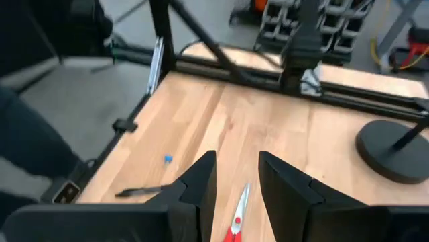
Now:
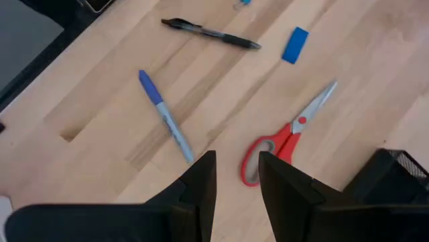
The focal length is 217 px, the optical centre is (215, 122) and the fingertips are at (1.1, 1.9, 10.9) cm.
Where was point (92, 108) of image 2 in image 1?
out of view
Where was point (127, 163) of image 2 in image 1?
out of view
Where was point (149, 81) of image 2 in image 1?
out of view
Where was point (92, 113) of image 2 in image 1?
out of view
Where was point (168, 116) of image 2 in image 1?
out of view
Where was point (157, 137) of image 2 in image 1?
out of view
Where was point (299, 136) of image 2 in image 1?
[241, 234]
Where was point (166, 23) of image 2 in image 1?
[118, 195]
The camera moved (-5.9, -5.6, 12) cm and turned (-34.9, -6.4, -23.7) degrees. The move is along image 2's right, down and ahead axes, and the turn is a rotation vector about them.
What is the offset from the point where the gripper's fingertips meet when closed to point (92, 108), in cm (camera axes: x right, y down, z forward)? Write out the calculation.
Same point in image 1: out of view, so can't triangulate
Depth: about 28.9 cm
Right of the camera = (x - centre x) * depth / focal length = (92 - 215) * 28.9 / 217 = -16.4 cm
Down from the camera = (y - centre y) * depth / focal length = (108 - 122) * 28.9 / 217 = -1.9 cm
From the fingertips = (right, down, depth) - fingertips = (-16.4, -1.9, 28.9) - (1.1, 1.9, 10.9) = (-17.5, -3.8, 18.0) cm
Between the fingers? no
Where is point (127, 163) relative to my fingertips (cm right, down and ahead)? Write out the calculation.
Same point in image 1: out of view, so can't triangulate
Depth: about 28.8 cm
Right of the camera = (x - centre x) * depth / focal length = (127 - 215) * 28.8 / 217 = -11.7 cm
Down from the camera = (y - centre y) * depth / focal length = (163 - 122) * 28.8 / 217 = 5.4 cm
From the fingertips = (right, down, depth) - fingertips = (-11.7, 5.4, 28.8) - (1.1, 1.9, 10.9) = (-12.8, 3.5, 17.9) cm
Between the fingers? no
